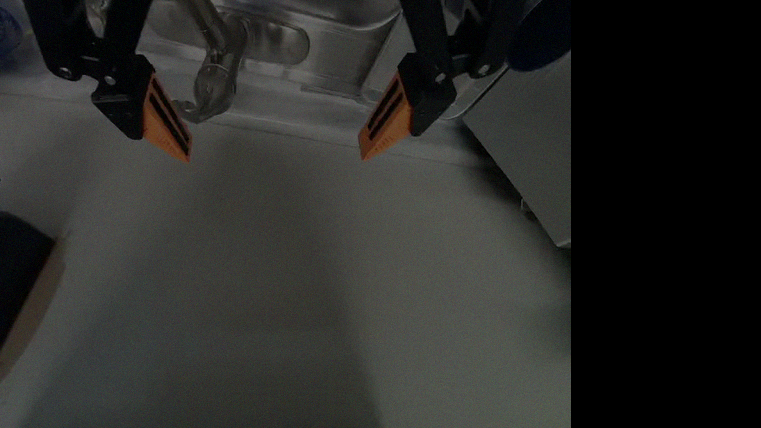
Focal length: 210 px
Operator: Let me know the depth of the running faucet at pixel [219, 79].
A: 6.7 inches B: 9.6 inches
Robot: B: 9.6 inches
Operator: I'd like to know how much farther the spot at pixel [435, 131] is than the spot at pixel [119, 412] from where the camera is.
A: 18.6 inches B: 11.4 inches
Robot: B: 11.4 inches
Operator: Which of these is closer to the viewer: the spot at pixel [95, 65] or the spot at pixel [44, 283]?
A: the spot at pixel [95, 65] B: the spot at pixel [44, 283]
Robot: A: the spot at pixel [95, 65]
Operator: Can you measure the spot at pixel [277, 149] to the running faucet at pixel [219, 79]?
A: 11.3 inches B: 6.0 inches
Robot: B: 6.0 inches
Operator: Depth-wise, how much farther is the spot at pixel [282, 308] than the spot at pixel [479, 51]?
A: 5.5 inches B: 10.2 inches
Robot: A: 5.5 inches
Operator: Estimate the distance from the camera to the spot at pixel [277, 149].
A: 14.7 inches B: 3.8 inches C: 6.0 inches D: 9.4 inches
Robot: A: 14.7 inches
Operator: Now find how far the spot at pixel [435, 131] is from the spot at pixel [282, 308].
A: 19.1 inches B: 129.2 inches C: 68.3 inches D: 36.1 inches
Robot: A: 19.1 inches
